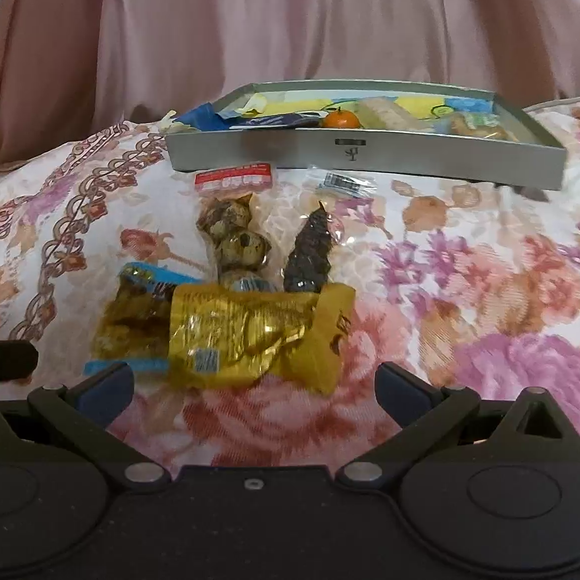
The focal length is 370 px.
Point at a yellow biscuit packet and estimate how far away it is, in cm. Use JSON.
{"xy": [229, 337], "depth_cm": 19.9}
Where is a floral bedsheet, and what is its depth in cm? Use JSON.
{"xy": [500, 290], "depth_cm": 20.7}
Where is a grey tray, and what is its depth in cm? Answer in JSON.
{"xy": [533, 162], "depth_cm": 21.7}
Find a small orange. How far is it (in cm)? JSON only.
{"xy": [339, 119], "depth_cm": 31.5}
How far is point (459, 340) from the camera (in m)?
0.204
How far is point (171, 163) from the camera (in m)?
0.332
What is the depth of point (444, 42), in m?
0.449
